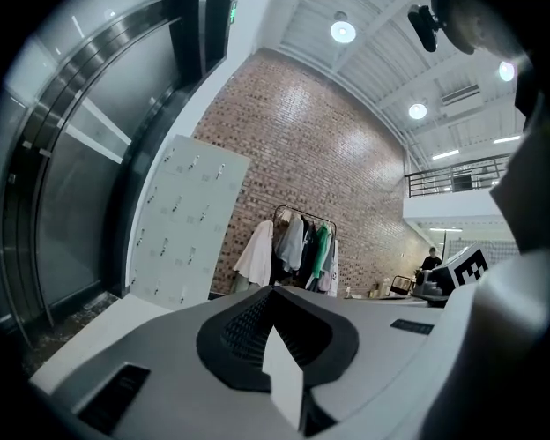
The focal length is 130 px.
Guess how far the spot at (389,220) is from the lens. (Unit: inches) About 116.2 in.
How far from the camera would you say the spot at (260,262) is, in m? About 1.418 m.
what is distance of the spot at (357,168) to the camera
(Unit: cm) About 252.9 cm.
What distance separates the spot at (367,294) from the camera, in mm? About 2678 mm.
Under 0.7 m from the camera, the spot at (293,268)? Nope.
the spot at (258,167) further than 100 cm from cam Yep.
